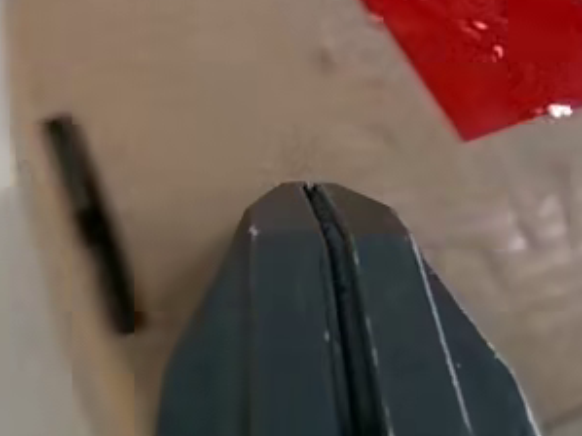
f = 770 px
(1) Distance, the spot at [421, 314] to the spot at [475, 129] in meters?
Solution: I get 0.055 m.
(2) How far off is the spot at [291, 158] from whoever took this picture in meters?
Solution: The depth is 0.108 m.
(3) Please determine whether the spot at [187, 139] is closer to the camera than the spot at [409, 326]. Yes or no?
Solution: No.
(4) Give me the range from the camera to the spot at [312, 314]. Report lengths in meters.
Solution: Approximately 0.066 m.
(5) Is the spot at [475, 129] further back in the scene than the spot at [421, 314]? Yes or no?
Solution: Yes.
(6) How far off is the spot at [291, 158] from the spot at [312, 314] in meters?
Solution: I get 0.045 m.
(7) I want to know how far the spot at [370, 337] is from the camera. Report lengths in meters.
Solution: Estimated at 0.065 m.
